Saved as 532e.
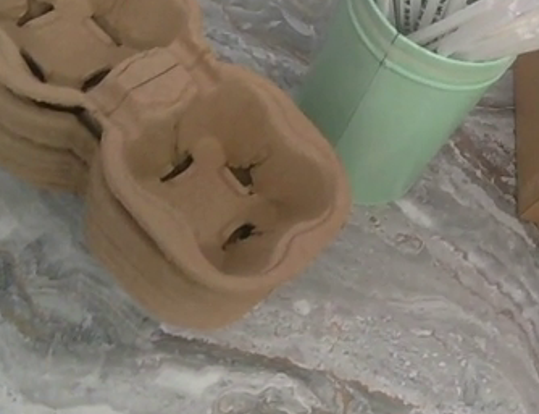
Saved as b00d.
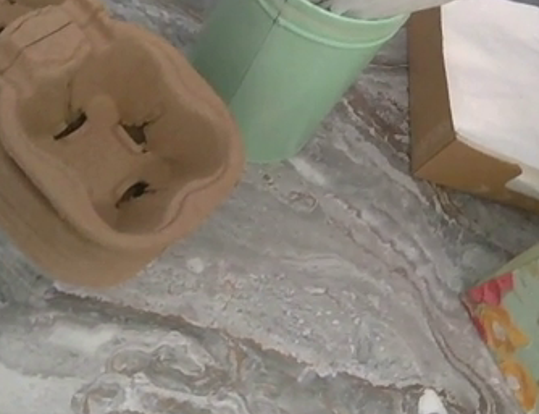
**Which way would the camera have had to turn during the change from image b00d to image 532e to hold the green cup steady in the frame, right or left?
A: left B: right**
B: right

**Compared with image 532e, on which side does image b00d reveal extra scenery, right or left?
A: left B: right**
B: right

